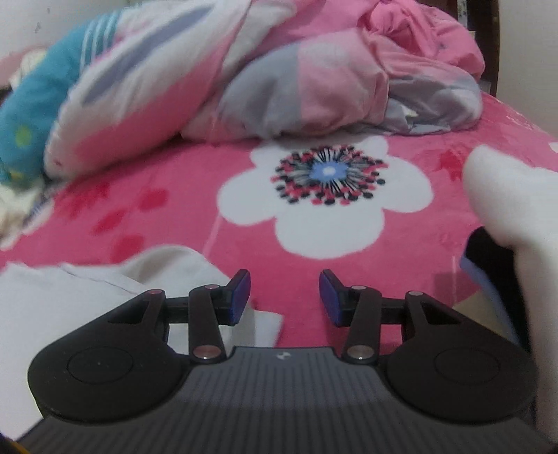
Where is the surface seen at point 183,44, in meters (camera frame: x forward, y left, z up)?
(0.309, 0.153, 0.264)

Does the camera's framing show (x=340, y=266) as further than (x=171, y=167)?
No

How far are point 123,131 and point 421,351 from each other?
1.480ft

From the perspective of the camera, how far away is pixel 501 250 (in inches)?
3.87

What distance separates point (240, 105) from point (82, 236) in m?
0.294

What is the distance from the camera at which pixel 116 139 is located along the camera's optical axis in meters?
0.354

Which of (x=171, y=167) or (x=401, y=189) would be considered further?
(x=171, y=167)

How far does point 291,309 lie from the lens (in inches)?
6.97

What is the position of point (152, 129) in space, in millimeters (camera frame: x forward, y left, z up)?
(374, 219, 149)

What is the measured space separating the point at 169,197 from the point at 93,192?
19.9cm

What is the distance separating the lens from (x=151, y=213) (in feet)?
0.971

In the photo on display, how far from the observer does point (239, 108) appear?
1.157ft

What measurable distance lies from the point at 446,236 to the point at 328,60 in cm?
27.3

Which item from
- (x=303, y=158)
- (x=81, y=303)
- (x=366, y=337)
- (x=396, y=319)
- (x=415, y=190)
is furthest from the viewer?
(x=303, y=158)

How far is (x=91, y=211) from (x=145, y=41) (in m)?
0.285

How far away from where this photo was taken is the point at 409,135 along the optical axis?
375 millimetres

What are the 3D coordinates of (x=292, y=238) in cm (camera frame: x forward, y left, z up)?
(23.3, -0.6, -1.6)

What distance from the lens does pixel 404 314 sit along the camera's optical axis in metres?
0.083

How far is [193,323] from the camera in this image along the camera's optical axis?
71mm

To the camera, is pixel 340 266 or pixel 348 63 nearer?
pixel 340 266

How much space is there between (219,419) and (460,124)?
20.77 inches

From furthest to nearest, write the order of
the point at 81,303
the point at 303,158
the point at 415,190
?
the point at 303,158, the point at 415,190, the point at 81,303

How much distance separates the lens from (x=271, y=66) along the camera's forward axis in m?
0.331
